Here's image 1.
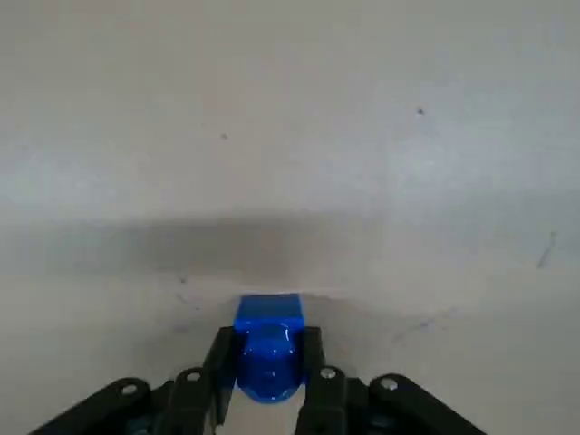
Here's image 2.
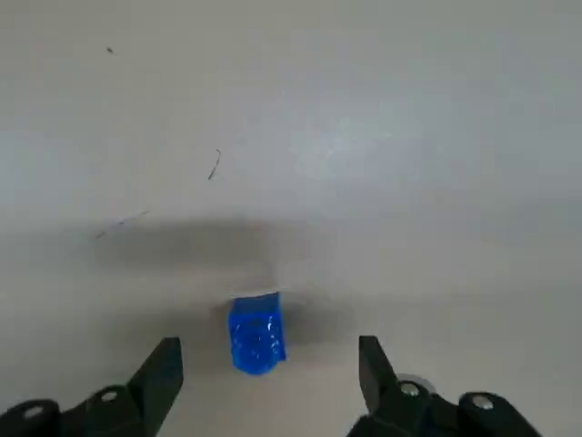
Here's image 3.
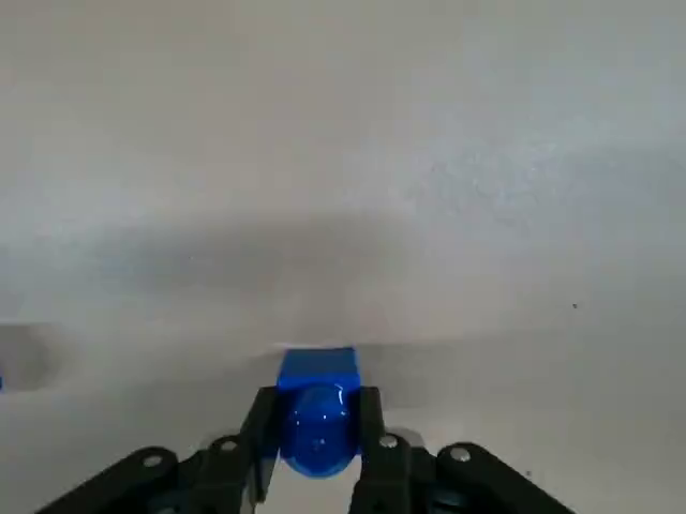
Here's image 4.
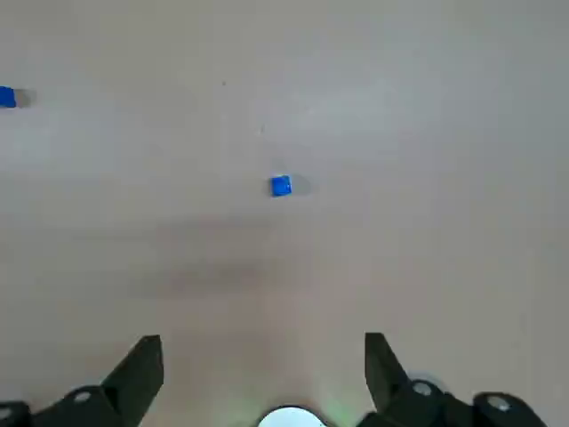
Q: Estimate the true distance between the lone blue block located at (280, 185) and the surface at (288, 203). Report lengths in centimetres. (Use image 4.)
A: About 5.5 cm.
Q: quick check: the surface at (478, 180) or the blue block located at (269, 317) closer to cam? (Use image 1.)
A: the blue block located at (269, 317)
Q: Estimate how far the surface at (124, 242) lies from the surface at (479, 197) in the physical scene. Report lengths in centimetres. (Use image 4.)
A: Just about 66.7 cm.
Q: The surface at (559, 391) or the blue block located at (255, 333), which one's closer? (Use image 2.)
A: The blue block located at (255, 333) is closer to the camera.
